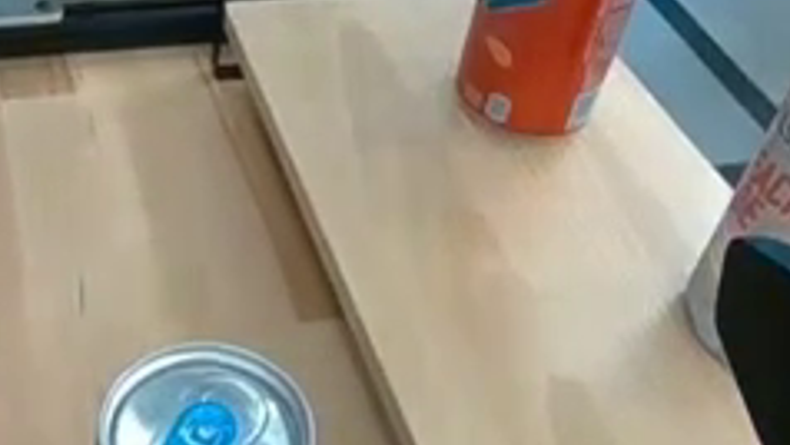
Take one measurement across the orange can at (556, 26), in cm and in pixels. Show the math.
True size ≈ 6.5 cm
Edges: (480, 2), (619, 46)
Size in the image = √((619 − 480)² + (46 − 2)²) = 146 px
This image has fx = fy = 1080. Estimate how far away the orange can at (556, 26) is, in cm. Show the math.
Depth = focal length × true size / size in the image = 1080 × 6.5 / 146 = 48.1 cm
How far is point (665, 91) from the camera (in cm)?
207.6
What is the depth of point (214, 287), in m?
0.471
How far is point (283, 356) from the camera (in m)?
0.445
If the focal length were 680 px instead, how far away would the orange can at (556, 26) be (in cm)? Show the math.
Depth = focal length × true size / size in the image = 680 × 6.5 / 146 = 30.3 cm
